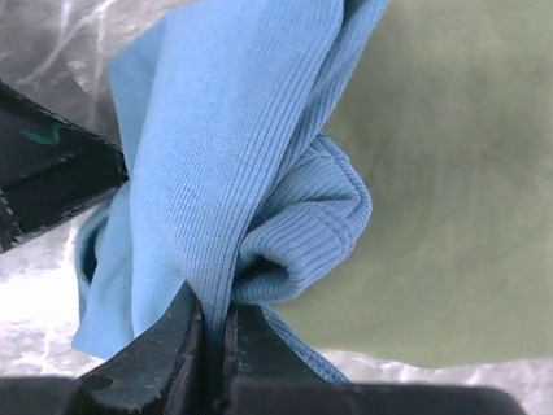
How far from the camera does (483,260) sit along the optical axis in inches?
11.05

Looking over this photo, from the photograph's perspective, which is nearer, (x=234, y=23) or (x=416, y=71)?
(x=234, y=23)

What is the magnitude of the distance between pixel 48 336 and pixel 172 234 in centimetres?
21.5

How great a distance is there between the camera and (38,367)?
0.987 ft

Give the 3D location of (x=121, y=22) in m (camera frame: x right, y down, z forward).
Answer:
(-0.084, -0.100, 0.273)

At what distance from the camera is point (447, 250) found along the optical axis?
0.909ft

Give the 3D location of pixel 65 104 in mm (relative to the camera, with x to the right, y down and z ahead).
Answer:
(-117, -57, 275)

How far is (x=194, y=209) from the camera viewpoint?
0.416 feet

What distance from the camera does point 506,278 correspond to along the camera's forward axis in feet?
0.93

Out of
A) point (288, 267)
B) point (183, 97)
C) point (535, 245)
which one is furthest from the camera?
point (535, 245)

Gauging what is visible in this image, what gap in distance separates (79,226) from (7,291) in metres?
0.06

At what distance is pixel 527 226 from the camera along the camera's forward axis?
28.2 centimetres

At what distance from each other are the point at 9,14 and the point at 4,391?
286 millimetres

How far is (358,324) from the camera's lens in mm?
279

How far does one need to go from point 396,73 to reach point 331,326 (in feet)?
0.44

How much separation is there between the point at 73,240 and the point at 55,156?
0.283ft

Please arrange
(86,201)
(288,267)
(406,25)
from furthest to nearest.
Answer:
1. (406,25)
2. (86,201)
3. (288,267)

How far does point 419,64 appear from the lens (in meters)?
0.26

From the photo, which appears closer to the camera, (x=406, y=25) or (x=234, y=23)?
(x=234, y=23)

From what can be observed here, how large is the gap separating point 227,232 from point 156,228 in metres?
0.02

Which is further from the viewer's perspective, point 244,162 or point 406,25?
point 406,25

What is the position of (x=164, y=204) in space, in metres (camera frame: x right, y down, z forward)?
(-0.030, -0.001, 0.132)

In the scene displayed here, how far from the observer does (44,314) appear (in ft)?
0.97
